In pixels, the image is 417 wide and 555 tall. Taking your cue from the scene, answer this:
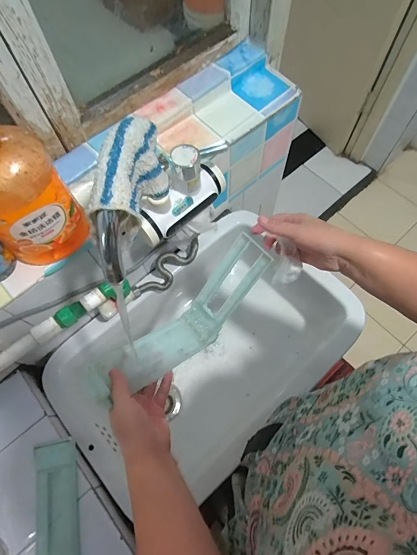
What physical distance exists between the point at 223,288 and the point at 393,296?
1.916ft

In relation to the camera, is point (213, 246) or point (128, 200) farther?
point (213, 246)

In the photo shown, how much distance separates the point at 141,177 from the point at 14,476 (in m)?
0.596

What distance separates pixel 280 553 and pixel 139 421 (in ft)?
0.628

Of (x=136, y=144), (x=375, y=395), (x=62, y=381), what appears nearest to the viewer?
(x=375, y=395)

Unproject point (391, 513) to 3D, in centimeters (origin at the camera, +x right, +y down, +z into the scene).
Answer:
(12.3, 15.9, 22.2)

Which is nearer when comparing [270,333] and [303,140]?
[270,333]

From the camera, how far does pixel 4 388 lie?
26.19 inches

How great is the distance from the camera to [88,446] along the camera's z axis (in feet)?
1.992

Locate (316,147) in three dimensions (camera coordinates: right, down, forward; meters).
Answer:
(0.589, -0.709, 1.792)

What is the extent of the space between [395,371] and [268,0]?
65.5 centimetres

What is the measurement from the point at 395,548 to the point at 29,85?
61.5 centimetres

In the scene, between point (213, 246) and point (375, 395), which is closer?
point (375, 395)

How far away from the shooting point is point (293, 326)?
85.7cm

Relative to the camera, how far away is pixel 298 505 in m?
0.267

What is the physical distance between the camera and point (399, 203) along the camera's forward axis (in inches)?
64.97

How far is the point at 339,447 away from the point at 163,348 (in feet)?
0.956

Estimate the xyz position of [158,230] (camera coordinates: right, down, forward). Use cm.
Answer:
(-8.0, -7.5, 52.6)

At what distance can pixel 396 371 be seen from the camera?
0.284 meters

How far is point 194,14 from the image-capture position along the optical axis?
174.0 centimetres

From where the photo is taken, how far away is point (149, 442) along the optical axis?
36.9 centimetres

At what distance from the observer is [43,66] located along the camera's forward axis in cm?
44.8

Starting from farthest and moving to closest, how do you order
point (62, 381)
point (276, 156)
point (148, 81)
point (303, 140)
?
point (303, 140) > point (276, 156) > point (62, 381) > point (148, 81)
